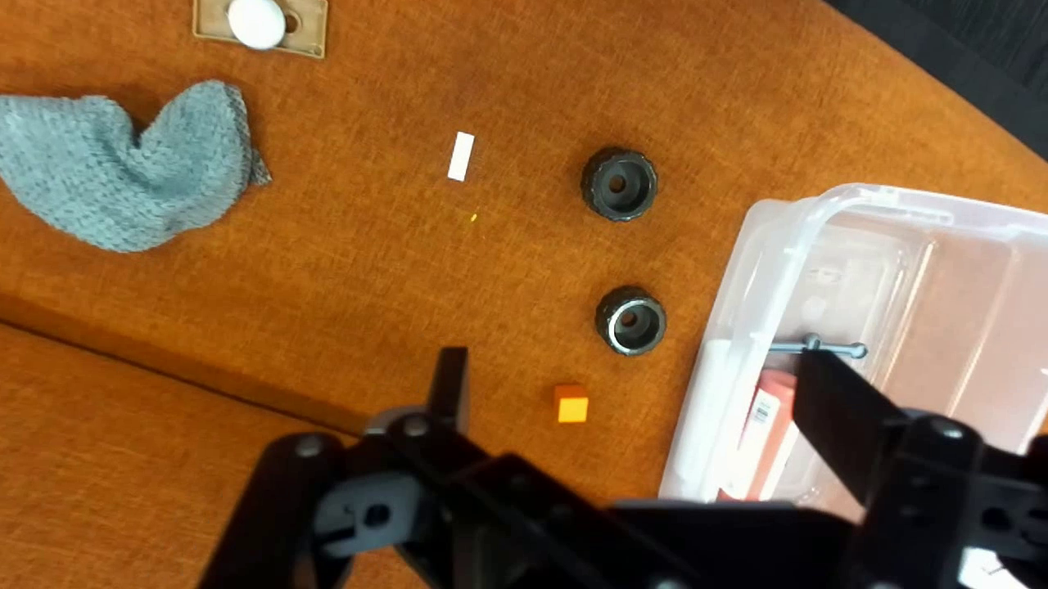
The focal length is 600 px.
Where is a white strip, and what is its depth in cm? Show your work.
Location: (463, 140)
Opposite edges: (455, 179), (466, 133)
Apparent size = sqrt((466 - 455)^2 + (179 - 133)^2) = 47 px
True size ≈ 3.8 cm
Distance = focal length * true size / apparent size = 600 * 3.8 / 47 = 48.5 cm
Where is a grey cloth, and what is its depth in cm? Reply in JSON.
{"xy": [121, 186], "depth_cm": 39.3}
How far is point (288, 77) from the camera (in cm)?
45.5
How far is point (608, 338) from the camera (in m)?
0.531
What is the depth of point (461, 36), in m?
0.466
